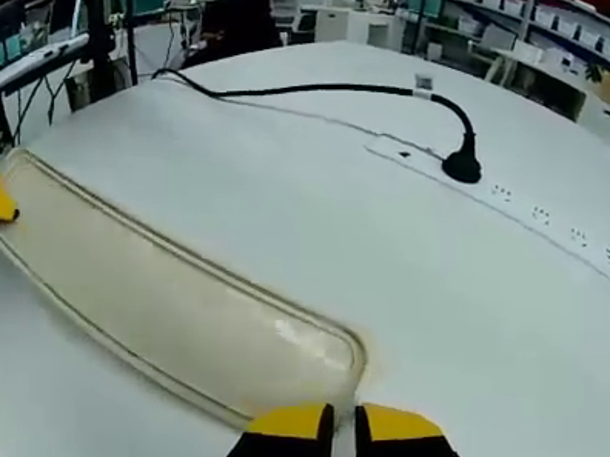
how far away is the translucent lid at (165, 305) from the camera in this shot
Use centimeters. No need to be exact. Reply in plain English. From where the picture was taken, the translucent lid at (165, 305) is about 15 cm away.
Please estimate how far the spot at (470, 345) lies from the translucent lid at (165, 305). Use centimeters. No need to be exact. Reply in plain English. In the real scene, the spot at (470, 345) and the translucent lid at (165, 305) are separated by 15 cm, point to point.
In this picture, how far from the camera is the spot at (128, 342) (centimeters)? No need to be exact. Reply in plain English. The spot at (128, 342) has a depth from the camera of 13 cm.
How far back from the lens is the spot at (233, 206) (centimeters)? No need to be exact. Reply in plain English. The range from the camera to the spot at (233, 206) is 22 cm.
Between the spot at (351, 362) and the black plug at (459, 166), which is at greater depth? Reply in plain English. Between the spot at (351, 362) and the black plug at (459, 166), the object deeper in the scene is the black plug at (459, 166).
